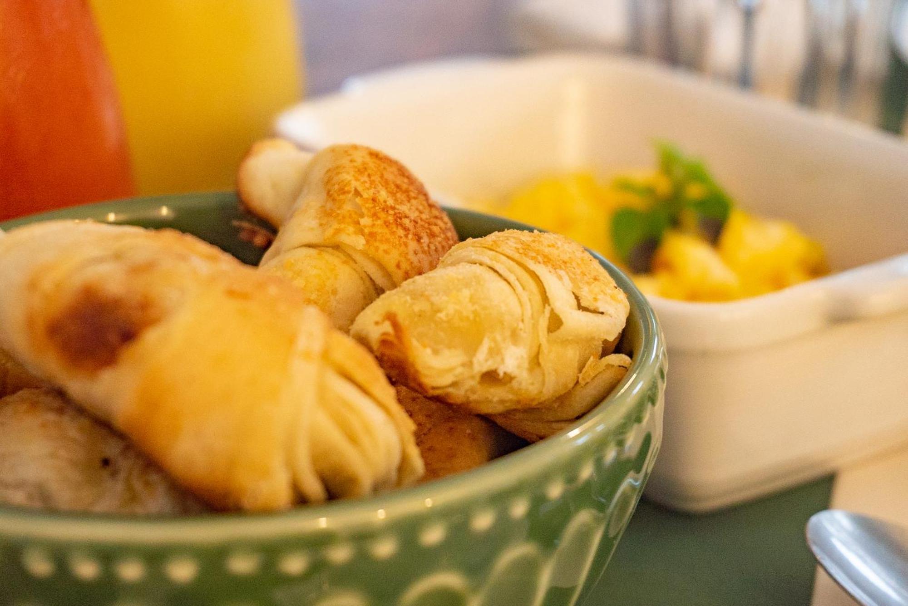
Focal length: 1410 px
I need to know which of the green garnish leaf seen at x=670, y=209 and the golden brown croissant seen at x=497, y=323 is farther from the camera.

green garnish leaf

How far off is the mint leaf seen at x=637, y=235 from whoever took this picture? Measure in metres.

0.524

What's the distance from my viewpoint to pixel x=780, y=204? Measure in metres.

0.553

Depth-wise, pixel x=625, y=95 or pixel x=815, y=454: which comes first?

pixel x=815, y=454

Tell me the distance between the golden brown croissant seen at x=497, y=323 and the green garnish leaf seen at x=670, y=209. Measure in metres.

0.245

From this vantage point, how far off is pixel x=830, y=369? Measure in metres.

0.388

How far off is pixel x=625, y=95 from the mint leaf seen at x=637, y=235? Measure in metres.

0.121

